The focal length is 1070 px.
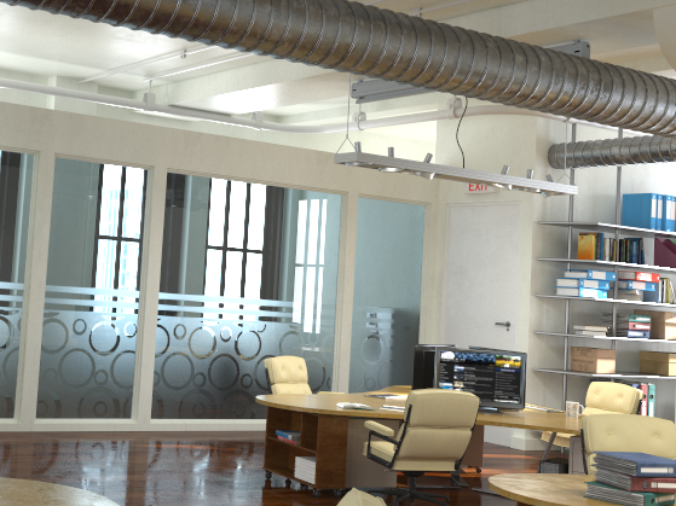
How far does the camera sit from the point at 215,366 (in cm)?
1290

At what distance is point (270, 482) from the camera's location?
31.9ft

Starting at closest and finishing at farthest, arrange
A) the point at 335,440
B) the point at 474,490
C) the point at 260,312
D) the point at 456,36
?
1. the point at 456,36
2. the point at 335,440
3. the point at 474,490
4. the point at 260,312

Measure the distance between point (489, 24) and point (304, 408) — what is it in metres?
4.00

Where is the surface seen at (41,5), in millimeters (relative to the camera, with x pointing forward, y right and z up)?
(6285, -1774, 1512)

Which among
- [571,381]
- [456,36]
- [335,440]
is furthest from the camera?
[571,381]

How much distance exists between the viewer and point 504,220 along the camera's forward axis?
47.3 feet

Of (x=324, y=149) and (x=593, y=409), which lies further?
(x=324, y=149)

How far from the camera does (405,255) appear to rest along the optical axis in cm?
1492

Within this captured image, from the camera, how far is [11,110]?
11.0 m

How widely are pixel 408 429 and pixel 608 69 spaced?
3479 millimetres

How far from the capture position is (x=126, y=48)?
12429 millimetres

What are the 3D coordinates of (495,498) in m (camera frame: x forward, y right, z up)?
(10.23, 1.33, -2.16)

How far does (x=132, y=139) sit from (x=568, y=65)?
495cm

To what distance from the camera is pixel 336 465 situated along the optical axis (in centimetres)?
933

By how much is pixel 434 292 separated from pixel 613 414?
23.5 feet

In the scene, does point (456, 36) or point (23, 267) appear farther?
point (23, 267)

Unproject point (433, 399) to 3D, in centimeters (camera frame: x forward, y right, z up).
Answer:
(870, 70, -112)

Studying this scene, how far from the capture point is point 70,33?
11.7m

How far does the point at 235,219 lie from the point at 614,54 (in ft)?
14.8

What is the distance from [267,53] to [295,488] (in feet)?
13.2

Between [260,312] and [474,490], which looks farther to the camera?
[260,312]

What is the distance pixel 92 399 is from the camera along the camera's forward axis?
38.7 ft
